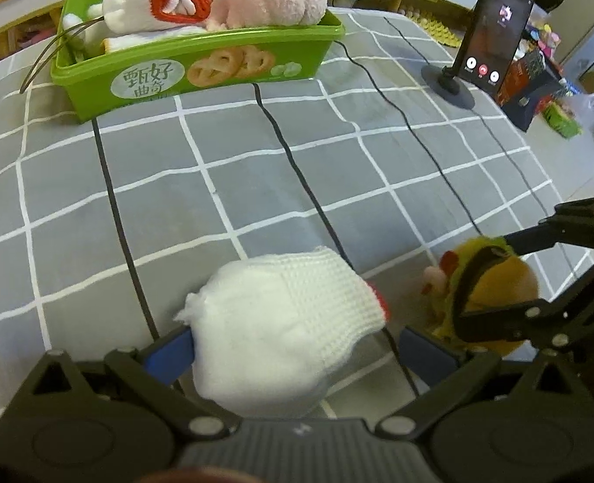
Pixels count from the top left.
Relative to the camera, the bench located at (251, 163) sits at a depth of 24 cm.
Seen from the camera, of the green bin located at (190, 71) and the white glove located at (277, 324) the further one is the green bin.
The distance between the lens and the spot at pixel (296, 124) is 27 cm.
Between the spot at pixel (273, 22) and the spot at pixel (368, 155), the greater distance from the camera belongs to the spot at pixel (368, 155).
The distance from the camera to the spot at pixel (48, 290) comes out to 16 cm.
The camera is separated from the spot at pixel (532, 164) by 36 cm.
